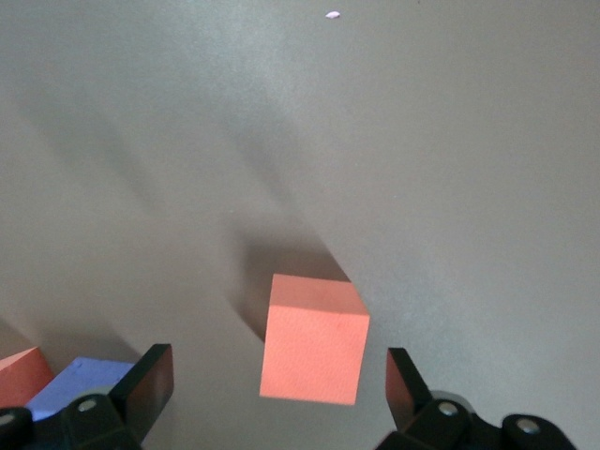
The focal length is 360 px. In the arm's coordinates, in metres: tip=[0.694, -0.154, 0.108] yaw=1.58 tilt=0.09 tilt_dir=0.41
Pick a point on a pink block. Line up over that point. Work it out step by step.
Pink block: at (317, 322)
Spot straight below the gripper: (282, 321)
Offset right in the picture ~ 0.021 m
Offset up in the picture ~ -0.001 m
Picture right, in the arm's axes = (cos(yaw), sin(yaw)) = (cos(1.58), sin(1.58)) = (-0.009, 1.000)
Picture up, in the arm's axes = (-sin(yaw), cos(yaw)) = (-1.000, -0.009)
Move = offset right * picture right + offset up * picture up = 0.021 * (-0.009, 1.000) + (-0.001) * (-1.000, -0.009) = (0.001, 0.021) m
Target = tip + move = (0.694, -0.154) + (0.001, 0.021) = (0.695, -0.133) m
Length of the move = sqrt(0.001**2 + 0.021**2) = 0.021 m
Already lined up (within 0.02 m)? 0.021 >= 0.02, so no
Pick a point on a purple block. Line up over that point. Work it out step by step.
Purple block: at (88, 375)
Spot straight below the gripper: (282, 321)
Offset right in the picture ~ -0.143 m
Offset up in the picture ~ -0.058 m
Picture right, in the arm's axes = (cos(yaw), sin(yaw)) = (cos(1.58), sin(1.58)) = (-0.009, 1.000)
Picture up, in the arm's axes = (-sin(yaw), cos(yaw)) = (-1.000, -0.009)
Move = offset right * picture right + offset up * picture up = -0.143 * (-0.009, 1.000) + (-0.058) * (-1.000, -0.009) = (0.059, -0.142) m
Target = tip + move = (0.694, -0.154) + (0.059, -0.142) = (0.753, -0.296) m
Length of the move = sqrt(0.059**2 + (-0.142)**2) = 0.154 m
Already lined up (within 0.02 m)? 0.154 >= 0.02, so no
